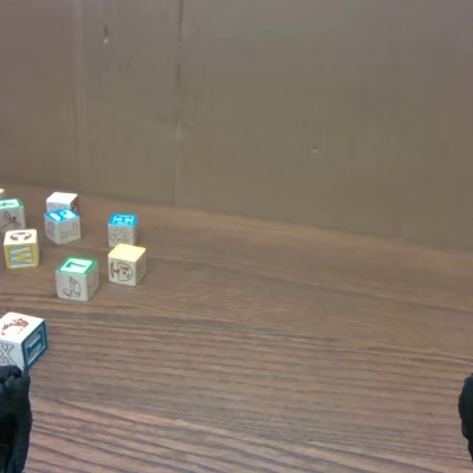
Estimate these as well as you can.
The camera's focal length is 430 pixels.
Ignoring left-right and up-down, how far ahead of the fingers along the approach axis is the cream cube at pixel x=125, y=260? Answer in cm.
30.9 cm.
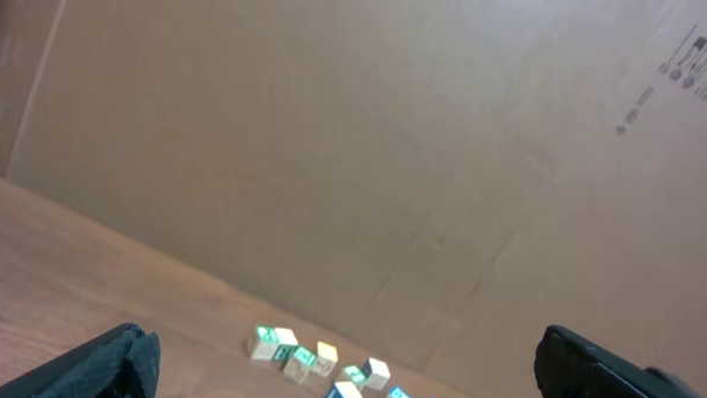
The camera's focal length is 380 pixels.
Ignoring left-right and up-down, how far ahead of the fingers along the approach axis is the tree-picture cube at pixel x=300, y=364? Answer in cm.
28.4 cm.
